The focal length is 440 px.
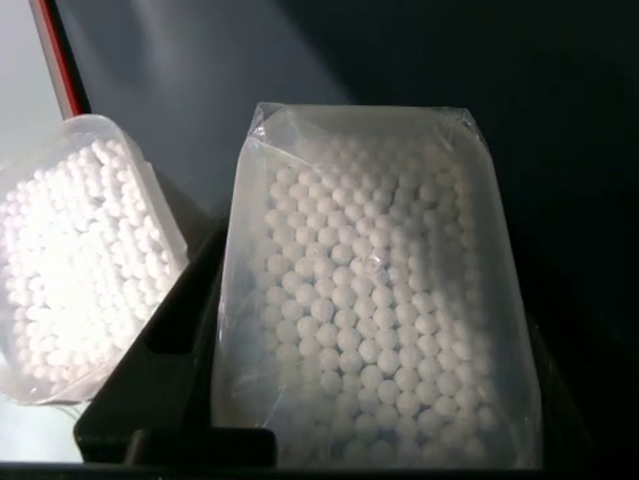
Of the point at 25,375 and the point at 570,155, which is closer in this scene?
the point at 25,375

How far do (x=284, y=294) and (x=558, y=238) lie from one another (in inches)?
5.65

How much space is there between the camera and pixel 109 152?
15.2 cm

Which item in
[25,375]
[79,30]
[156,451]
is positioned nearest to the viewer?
[156,451]

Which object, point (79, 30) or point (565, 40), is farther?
point (79, 30)

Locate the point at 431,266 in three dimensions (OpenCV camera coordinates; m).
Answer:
(0.024, 0.005, 0.092)

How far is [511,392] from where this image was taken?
3.21 inches

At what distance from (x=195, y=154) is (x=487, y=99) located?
155 mm

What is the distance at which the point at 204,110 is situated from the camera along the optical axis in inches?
10.00

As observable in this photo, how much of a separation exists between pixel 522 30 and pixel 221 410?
0.235 meters

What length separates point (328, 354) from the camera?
0.278 feet

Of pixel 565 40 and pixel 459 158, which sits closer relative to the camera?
pixel 459 158

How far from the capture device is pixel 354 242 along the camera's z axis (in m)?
0.093

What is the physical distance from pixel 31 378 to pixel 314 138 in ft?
0.357

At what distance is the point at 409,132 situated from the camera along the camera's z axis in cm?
10.4

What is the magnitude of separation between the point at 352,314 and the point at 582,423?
1.66 inches

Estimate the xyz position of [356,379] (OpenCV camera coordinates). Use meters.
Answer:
(0.007, 0.026, 0.083)

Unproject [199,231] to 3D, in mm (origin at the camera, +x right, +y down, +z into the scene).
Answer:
(-60, -5, 226)

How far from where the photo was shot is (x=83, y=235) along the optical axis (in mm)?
146

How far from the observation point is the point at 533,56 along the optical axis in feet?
0.714

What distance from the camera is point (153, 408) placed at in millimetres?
73

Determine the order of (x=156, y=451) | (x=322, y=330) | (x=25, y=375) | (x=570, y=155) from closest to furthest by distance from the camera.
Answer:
(x=156, y=451), (x=322, y=330), (x=25, y=375), (x=570, y=155)

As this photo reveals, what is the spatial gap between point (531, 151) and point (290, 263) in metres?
0.156
